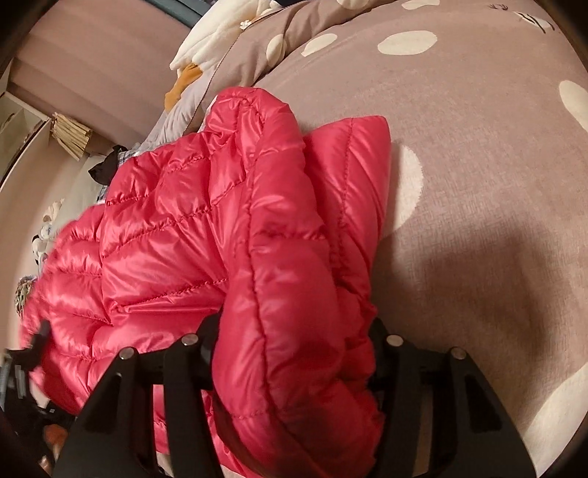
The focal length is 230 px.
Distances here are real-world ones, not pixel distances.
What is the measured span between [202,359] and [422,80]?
19.6 cm

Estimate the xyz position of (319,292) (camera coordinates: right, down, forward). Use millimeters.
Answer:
(7, 15, 63)

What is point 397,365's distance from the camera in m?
0.060

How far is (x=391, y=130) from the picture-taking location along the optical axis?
0.110 metres

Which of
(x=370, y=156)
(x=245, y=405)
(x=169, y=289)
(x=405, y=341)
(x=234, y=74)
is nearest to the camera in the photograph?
(x=245, y=405)

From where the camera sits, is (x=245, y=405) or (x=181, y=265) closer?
(x=245, y=405)

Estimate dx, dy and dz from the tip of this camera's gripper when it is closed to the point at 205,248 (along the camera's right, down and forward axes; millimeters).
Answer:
(-57, -32, 4)

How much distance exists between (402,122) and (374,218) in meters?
0.067

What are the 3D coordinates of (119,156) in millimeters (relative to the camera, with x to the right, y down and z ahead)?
(-1033, -498, 962)

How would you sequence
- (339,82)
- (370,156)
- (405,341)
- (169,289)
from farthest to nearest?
(339,82) > (169,289) > (370,156) > (405,341)

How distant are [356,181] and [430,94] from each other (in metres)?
0.086

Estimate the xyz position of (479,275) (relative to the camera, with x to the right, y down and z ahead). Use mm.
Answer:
(69, 13, 62)

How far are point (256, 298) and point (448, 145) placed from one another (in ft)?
0.359

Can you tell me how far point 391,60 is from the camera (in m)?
0.129

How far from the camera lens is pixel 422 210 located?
0.086 m

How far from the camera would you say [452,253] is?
0.072 metres

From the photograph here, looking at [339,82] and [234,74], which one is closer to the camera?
[339,82]

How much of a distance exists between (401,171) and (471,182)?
0.036m

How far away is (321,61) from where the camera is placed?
202 mm

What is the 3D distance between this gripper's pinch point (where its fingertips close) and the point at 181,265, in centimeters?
7.6

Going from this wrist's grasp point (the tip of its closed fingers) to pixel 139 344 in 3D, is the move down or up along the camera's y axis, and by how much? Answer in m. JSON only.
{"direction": "down", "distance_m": 0.033}

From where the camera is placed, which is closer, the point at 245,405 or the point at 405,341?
the point at 245,405

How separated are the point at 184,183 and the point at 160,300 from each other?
0.084 meters

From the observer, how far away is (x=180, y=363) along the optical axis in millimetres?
60

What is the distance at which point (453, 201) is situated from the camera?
0.077m

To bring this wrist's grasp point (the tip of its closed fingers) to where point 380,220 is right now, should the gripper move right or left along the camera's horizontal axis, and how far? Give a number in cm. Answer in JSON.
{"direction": "right", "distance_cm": 3.6}

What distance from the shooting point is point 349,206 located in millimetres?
90
